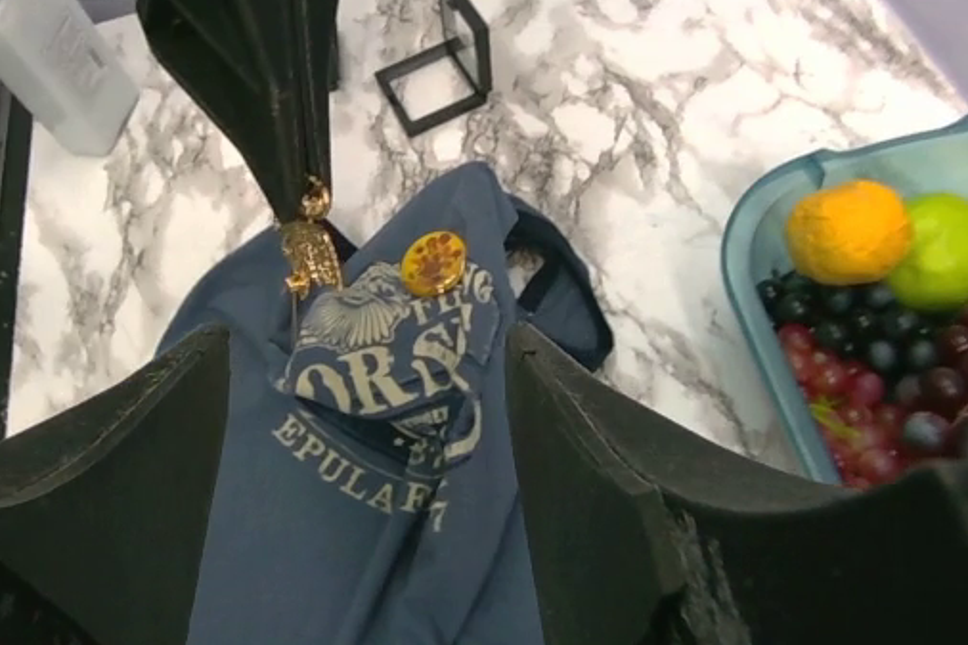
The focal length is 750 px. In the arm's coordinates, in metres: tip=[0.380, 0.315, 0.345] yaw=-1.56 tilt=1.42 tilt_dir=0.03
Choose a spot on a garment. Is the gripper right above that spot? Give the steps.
Garment: pixel (366, 569)
Spot straight below the gripper: (463, 560)
Gap right in the picture ~ -0.059 m
Gap up in the picture ~ 0.004 m
Picture right, in the arm's axes = (cos(yaw), sin(yaw)) = (cos(-1.56), sin(-1.56)) = (0.011, -1.000)
Picture up, in the arm's axes = (-sin(yaw), cos(yaw)) = (1.000, 0.011)
Move = gap right * picture right + gap up * picture up = -0.059 * (0.011, -1.000) + 0.004 * (1.000, 0.011) = (0.003, 0.059) m
Goal = tip + move = (0.380, 0.315) + (0.003, 0.059) = (0.383, 0.374) m
Length of the move = sqrt(0.003**2 + 0.059**2) = 0.059 m
Lined up (within 0.02 m)? 0.059 >= 0.02, so no
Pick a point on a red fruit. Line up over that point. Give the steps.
Red fruit: pixel (796, 335)
Spot straight below the gripper: (463, 560)
Gap right in the picture ~ 0.193 m
Gap up in the picture ~ 0.109 m
Picture right, in the arm's axes = (cos(yaw), sin(yaw)) = (cos(-1.56), sin(-1.56)) = (0.011, -1.000)
Picture up, in the arm's axes = (-sin(yaw), cos(yaw)) = (1.000, 0.011)
Move = gap right * picture right + gap up * picture up = 0.193 * (0.011, -1.000) + 0.109 * (1.000, 0.011) = (0.111, -0.192) m
Goal = tip + move = (0.380, 0.315) + (0.111, -0.192) = (0.491, 0.123) m
Length of the move = sqrt(0.111**2 + (-0.192)**2) = 0.222 m
Lined up before the move (within 0.02 m)? 0.222 >= 0.02, so no
